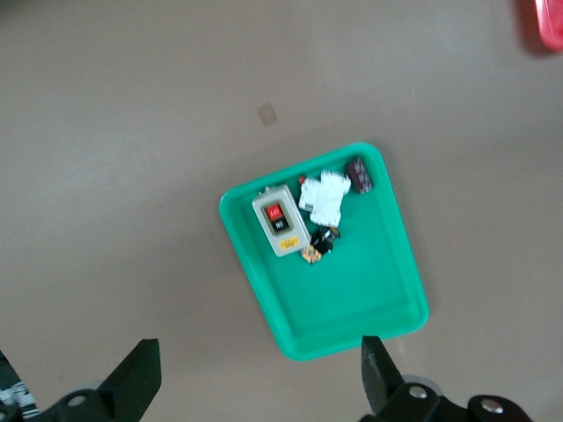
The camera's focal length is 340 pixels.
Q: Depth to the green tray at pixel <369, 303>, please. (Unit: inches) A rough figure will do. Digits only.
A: 23
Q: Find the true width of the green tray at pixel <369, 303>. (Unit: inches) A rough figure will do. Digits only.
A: 10
